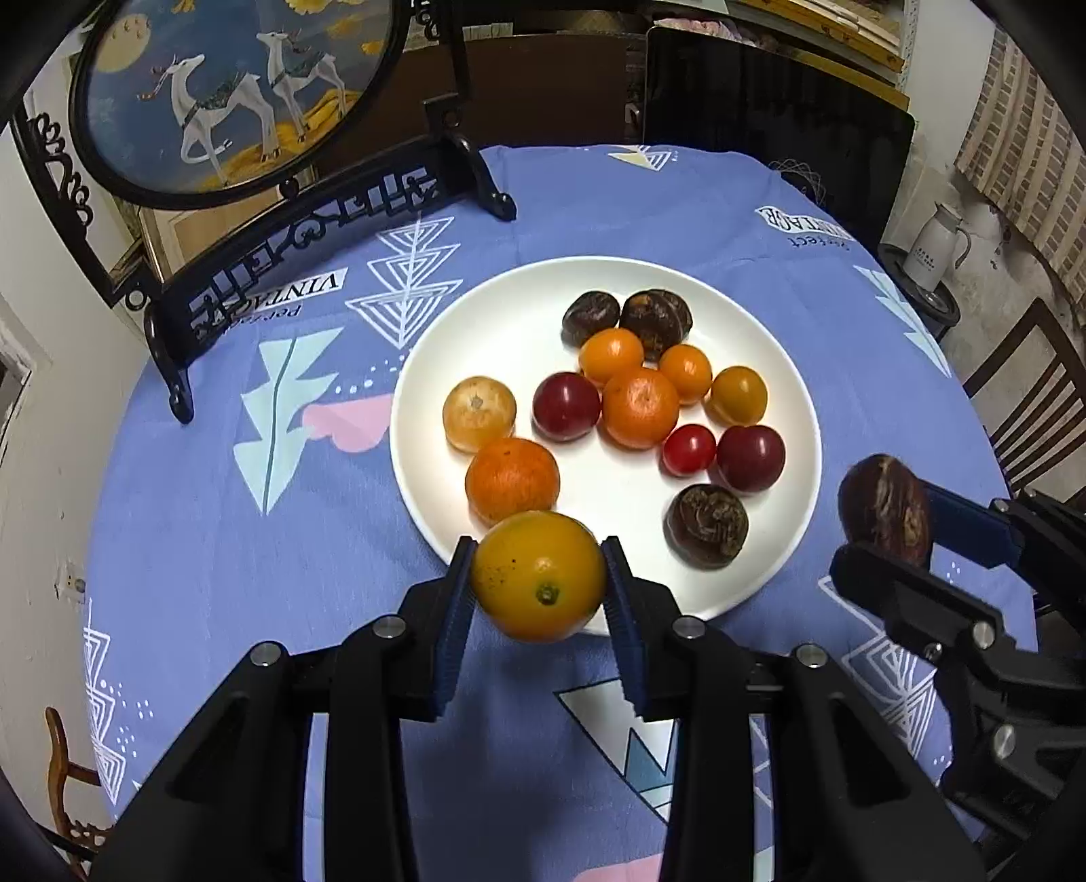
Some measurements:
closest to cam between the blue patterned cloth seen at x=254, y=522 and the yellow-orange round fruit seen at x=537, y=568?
the yellow-orange round fruit
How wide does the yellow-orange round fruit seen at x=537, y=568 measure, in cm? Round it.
3 cm
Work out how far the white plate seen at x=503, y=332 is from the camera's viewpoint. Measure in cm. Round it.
28 cm
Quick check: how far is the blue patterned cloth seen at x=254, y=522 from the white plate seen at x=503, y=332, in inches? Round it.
9 in
